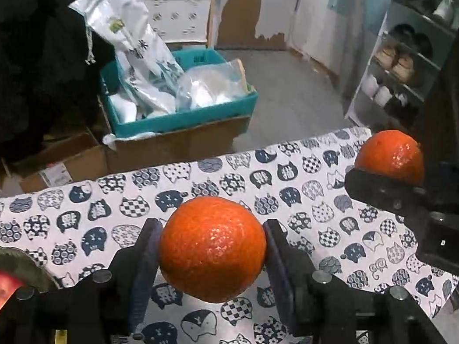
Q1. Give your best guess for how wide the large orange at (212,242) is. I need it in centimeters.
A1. About 4.1 cm

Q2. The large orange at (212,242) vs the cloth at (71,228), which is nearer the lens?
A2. The large orange

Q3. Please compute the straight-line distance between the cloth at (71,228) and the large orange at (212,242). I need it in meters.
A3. About 0.299 m

